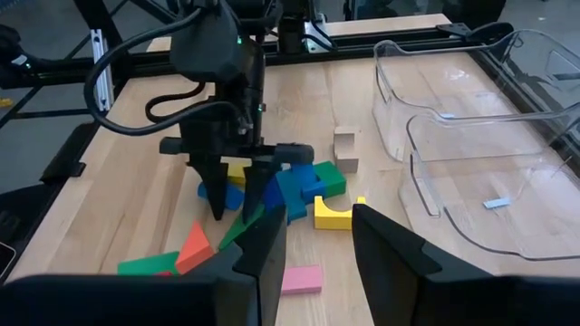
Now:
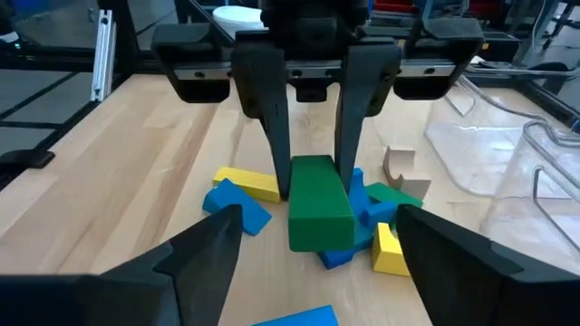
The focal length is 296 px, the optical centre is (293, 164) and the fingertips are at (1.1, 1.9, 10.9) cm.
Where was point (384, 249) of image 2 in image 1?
[317, 214]
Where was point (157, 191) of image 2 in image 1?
[164, 184]
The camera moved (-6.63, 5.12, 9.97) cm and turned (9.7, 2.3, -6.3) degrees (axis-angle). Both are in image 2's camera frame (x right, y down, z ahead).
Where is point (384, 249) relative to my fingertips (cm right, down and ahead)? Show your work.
Match in image 1: (317, 214)
Lens distortion: small
Without the rotation = (317, 214) rotated by (-9.7, -2.3, 6.3) degrees = (297, 269)
Disparity in x = 297 − 384 = -87 px
Pixels from centre = 297 − 293 = 4 px
Depth = (focal length × move right − pixels from centre × move ahead) / disparity = (296 × (-6.63) − 4 × 9.97) / (-87) = (-1962.48 − 39.88) / (-87) = -2002.36 / (-87) = 23.0 cm
Right of the camera ≈ 7.2 cm
Down from the camera ≈ 6.7 cm
Offset = (right, down, depth) − fingertips = (7.2, 6.7, 23.0) − (1.1, 1.9, 10.9) = (6.1, 4.8, 12.1) cm
If I closed now, would that point be between the fingertips? no
